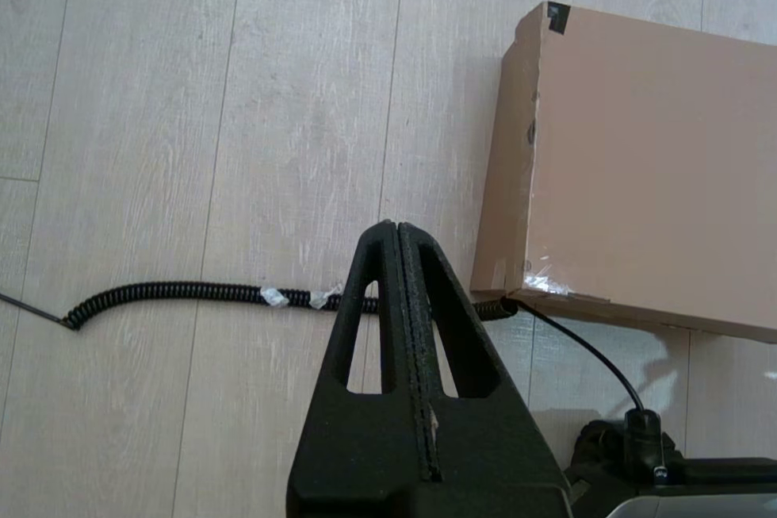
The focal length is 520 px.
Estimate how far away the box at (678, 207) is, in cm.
54.3
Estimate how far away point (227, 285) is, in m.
0.609
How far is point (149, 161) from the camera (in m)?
0.628
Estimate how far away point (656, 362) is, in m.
0.629
